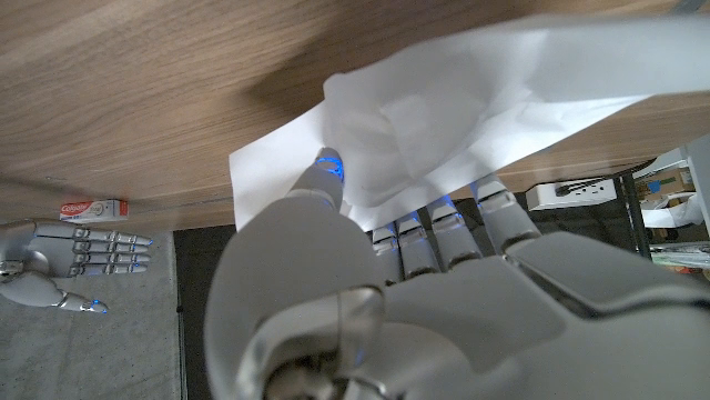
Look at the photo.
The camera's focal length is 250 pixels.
If I'm looking through this camera, how far away is the box at column 95, row 208?
Options: 0.543 m | 0.969 m | 0.304 m
0.543 m
Which of the two, point column 230, row 138 or point column 255, row 69, is further from the camera?
Options: point column 255, row 69 | point column 230, row 138
point column 230, row 138
Determine whether point column 141, row 107 or point column 483, row 235 is closer to the camera.
Options: point column 483, row 235 | point column 141, row 107
point column 141, row 107
How far does the camera sit from point column 144, row 207?
Options: 2.311 m | 0.315 m | 0.612 m | 1.189 m
0.612 m
I'd like the distance from the camera to point column 100, row 109.
Options: 0.063 m | 0.246 m | 0.099 m | 0.156 m
0.246 m
Estimate depth: point column 206, row 120.
Options: 0.272 m | 0.520 m
0.272 m
